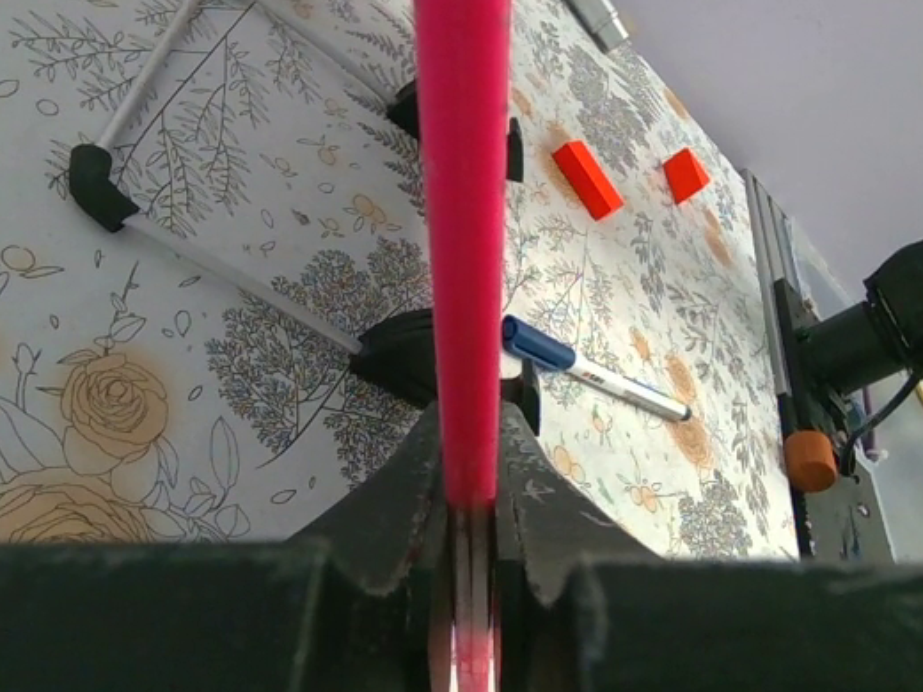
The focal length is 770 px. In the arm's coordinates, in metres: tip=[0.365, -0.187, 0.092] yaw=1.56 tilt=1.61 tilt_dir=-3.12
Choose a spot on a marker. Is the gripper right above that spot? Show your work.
Marker: pixel (558, 359)
Where the gripper would land: (249, 563)
Offset right in the picture: about 0.121 m
Offset up in the picture: about 0.133 m
Picture right, in the arm's axes = (cos(yaw), sin(yaw)) = (cos(1.56), sin(1.56)) = (0.011, 1.000)
Picture up, in the arm's axes = (-sin(yaw), cos(yaw)) = (-1.000, 0.011)
Move = offset right * picture right + offset up * picture up = 0.121 * (0.011, 1.000) + 0.133 * (-1.000, 0.011) = (-0.132, 0.122) m
Goal = tip + move = (0.365, -0.187) + (-0.132, 0.122) = (0.233, -0.065) m
Length of the move = sqrt((-0.132)^2 + 0.122^2) = 0.180 m
Lined up (within 0.02 m)? 0.180 >= 0.02, so no
